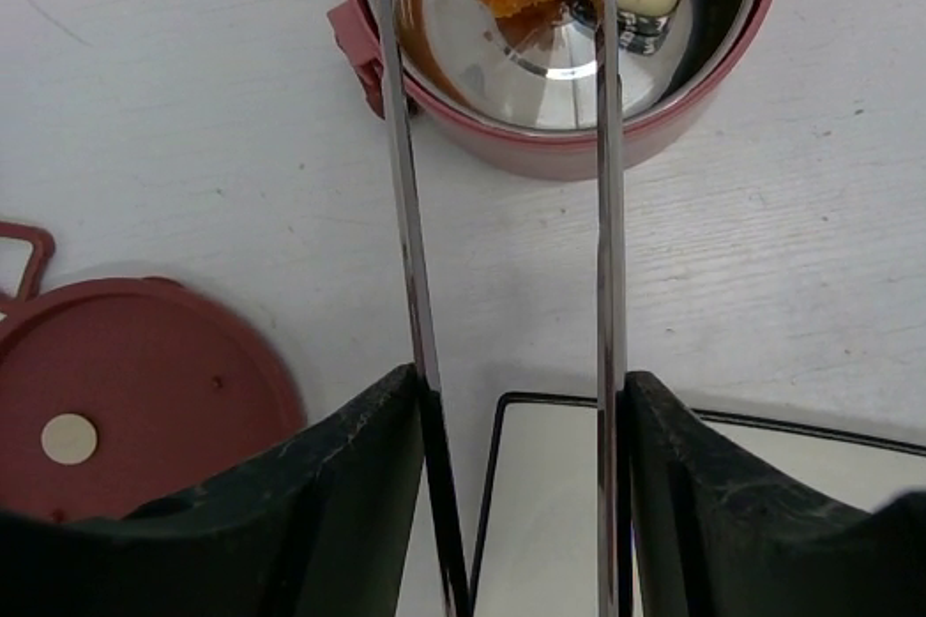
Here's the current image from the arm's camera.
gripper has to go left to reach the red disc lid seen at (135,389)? yep
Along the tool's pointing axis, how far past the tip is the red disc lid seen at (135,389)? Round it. 0.07 meters
